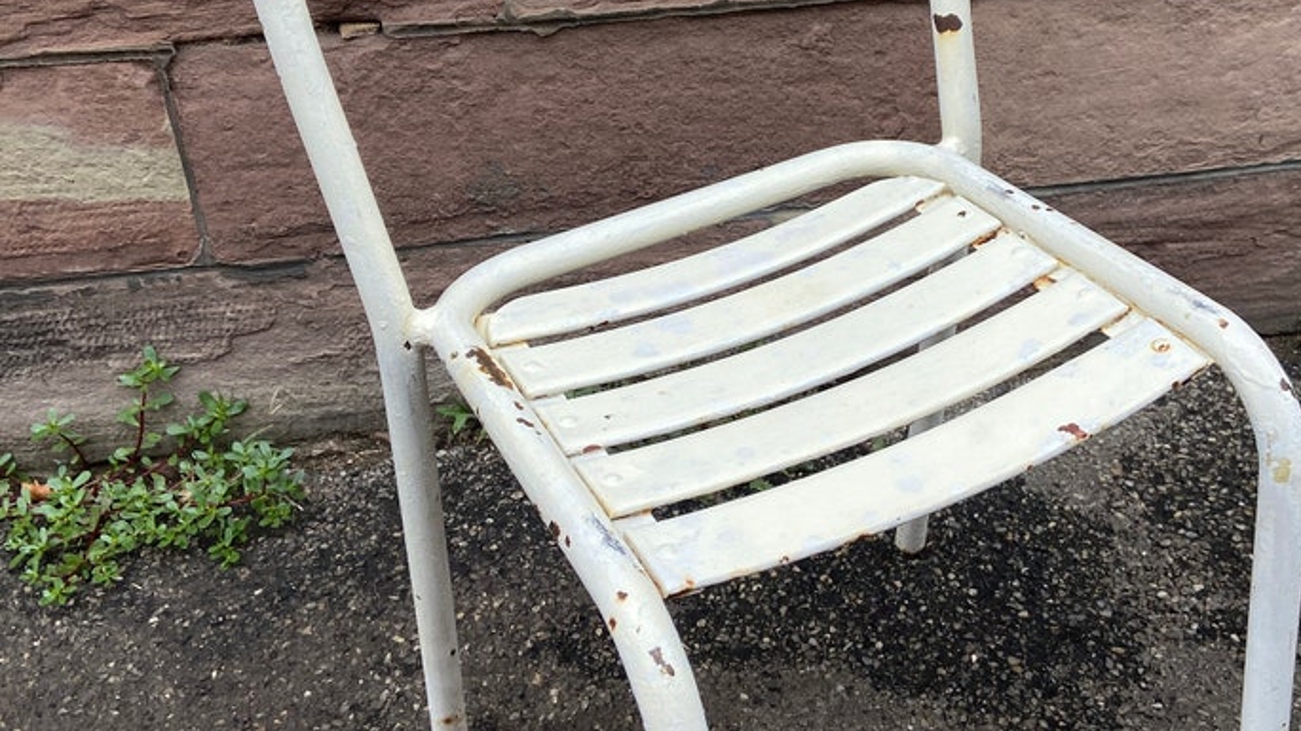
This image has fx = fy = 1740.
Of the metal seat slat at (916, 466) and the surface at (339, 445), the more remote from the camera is the surface at (339, 445).
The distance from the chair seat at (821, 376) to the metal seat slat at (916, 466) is 0.1 metres.
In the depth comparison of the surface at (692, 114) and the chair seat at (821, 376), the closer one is the chair seat at (821, 376).
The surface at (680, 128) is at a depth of 1.3 metres.
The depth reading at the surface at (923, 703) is 1.2 metres.
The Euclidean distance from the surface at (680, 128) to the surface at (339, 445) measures 0.4 metres.
